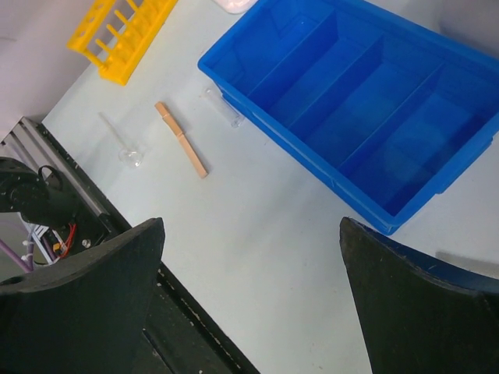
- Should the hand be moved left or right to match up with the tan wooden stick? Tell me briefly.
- From the hand's current position, the tan wooden stick is to the left.
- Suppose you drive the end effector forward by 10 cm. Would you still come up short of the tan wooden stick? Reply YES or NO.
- YES
